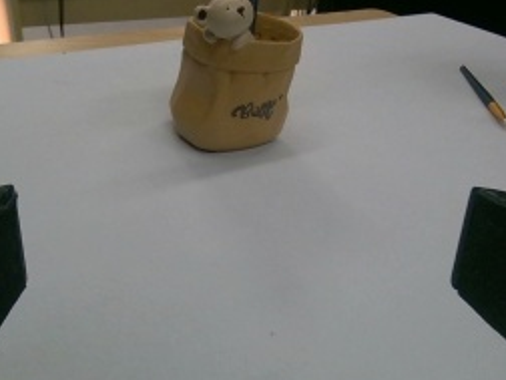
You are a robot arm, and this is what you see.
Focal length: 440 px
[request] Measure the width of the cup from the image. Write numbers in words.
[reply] Seven centimetres.
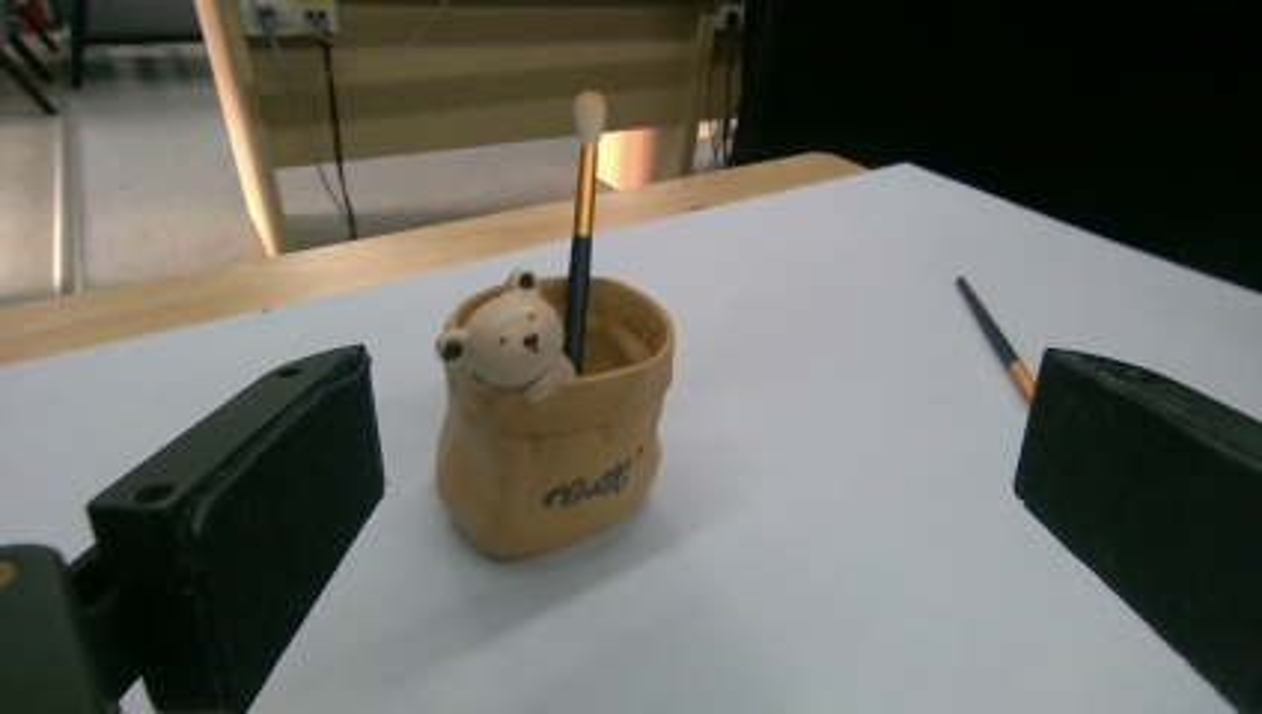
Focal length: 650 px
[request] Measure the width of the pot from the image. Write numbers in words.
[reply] Seven centimetres.
